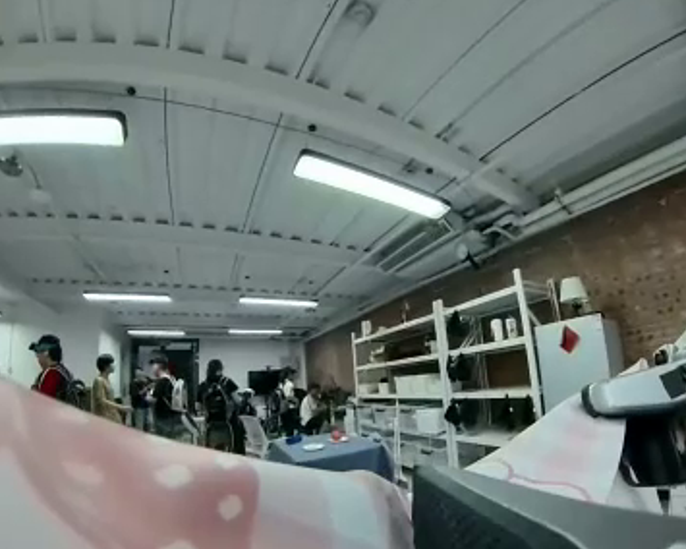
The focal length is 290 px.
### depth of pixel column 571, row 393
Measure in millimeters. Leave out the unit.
1531

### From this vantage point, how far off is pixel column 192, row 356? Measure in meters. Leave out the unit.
4.914

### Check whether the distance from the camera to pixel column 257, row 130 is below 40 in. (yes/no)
No

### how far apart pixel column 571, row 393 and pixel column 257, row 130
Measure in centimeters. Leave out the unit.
283.8

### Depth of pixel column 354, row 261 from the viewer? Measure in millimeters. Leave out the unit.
3754

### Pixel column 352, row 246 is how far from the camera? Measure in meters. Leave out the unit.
3.658

